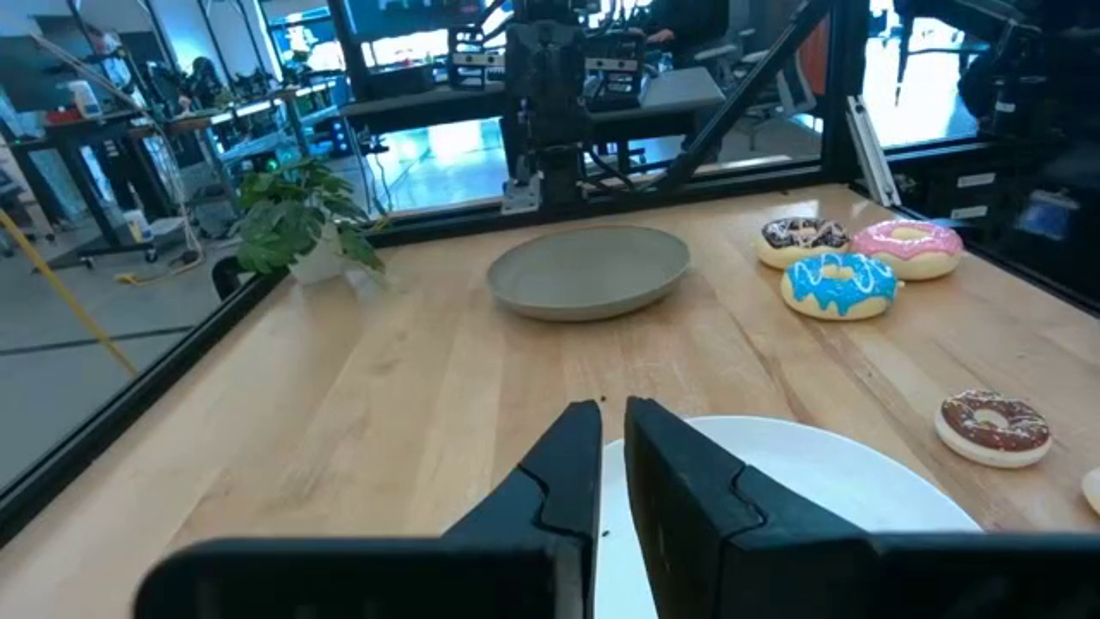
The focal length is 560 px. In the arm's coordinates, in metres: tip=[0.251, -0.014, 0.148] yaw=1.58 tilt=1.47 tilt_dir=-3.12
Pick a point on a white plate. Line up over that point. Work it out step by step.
White plate: at (818, 463)
Going straight down, the gripper lands: below the picture
Gap right in the picture ≈ 0.106 m
Gap up in the picture ≈ 0.131 m
Picture right, in the arm's axes = (cos(yaw), sin(yaw)) = (cos(1.58), sin(1.58)) = (-0.009, 1.000)
Picture up, in the arm's axes = (-sin(yaw), cos(yaw)) = (-1.000, -0.009)
Move = gap right × picture right + gap up × picture up = 0.106 × (-0.009, 1.000) + 0.131 × (-1.000, -0.009) = (-0.132, 0.105) m
Goal = tip + move = (0.251, -0.014) + (-0.132, 0.105) = (0.119, 0.091) m
Distance to move = √((-0.132)² + 0.105²) = 0.169 m
Already lined up (within 0.02 m)? 0.169 ≥ 0.02, so no
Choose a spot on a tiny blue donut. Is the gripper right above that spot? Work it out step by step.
Tiny blue donut: at (849, 281)
Going straight down, the gripper lands: below the picture
Gap right in the picture ≈ 0.196 m
Gap up in the picture ≈ 0.295 m
Picture right, in the arm's axes = (cos(yaw), sin(yaw)) = (cos(1.58), sin(1.58)) = (-0.009, 1.000)
Picture up, in the arm's axes = (-sin(yaw), cos(yaw)) = (-1.000, -0.009)
Move = gap right × picture right + gap up × picture up = 0.196 × (-0.009, 1.000) + 0.295 × (-1.000, -0.009) = (-0.297, 0.193) m
Goal = tip + move = (0.251, -0.014) + (-0.297, 0.193) = (-0.046, 0.179) m
Distance to move = √((-0.297)² + 0.193²) = 0.354 m
Lined up (within 0.02 m)? 0.354 ≥ 0.02, so no
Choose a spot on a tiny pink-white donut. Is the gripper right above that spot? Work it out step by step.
Tiny pink-white donut: at (918, 246)
Going straight down, the gripper lands: below the picture
Gap right in the picture ≈ 0.267 m
Gap up in the picture ≈ 0.334 m
Picture right, in the arm's axes = (cos(yaw), sin(yaw)) = (cos(1.58), sin(1.58)) = (-0.009, 1.000)
Picture up, in the arm's axes = (-sin(yaw), cos(yaw)) = (-1.000, -0.009)
Move = gap right × picture right + gap up × picture up = 0.267 × (-0.009, 1.000) + 0.334 × (-1.000, -0.009) = (-0.336, 0.264) m
Goal = tip + move = (0.251, -0.014) + (-0.336, 0.264) = (-0.085, 0.250) m
Distance to move = √((-0.336)² + 0.264²) = 0.427 m
Lined up (within 0.02 m)? 0.427 ≥ 0.02, so no
